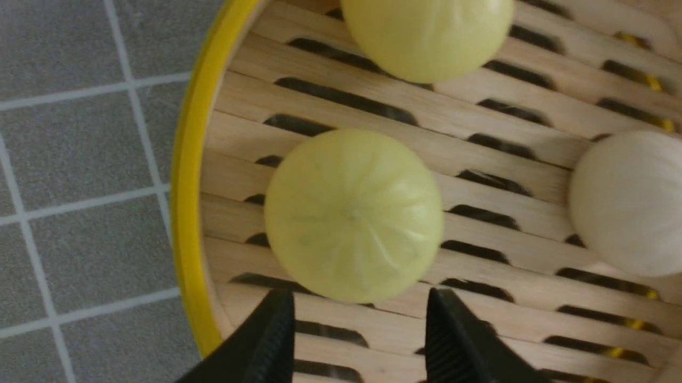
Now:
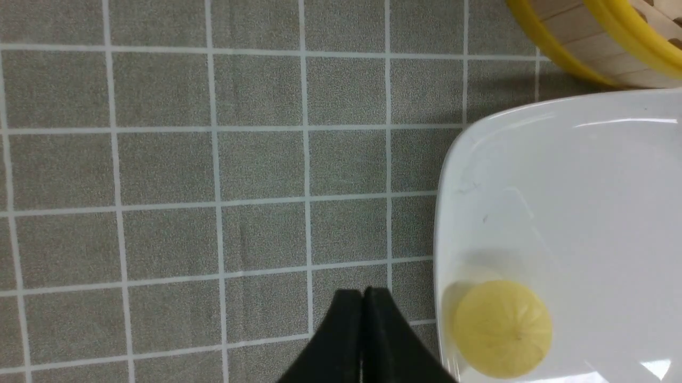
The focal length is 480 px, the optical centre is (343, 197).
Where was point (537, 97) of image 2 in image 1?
out of view
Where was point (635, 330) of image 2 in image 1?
out of view
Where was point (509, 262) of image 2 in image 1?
out of view
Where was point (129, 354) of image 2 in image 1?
out of view
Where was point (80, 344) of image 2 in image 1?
out of view
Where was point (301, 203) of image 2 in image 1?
out of view
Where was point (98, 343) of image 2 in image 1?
out of view
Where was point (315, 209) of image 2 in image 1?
out of view
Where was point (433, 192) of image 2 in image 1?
out of view
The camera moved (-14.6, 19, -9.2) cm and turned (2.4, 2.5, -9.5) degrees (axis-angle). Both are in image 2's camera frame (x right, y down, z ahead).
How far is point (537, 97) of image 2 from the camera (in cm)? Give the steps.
Same point in image 1: out of view, so can't triangulate
Estimated depth: about 29.7 cm
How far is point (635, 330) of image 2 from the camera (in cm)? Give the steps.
Same point in image 1: out of view, so can't triangulate
Estimated depth: about 32.1 cm
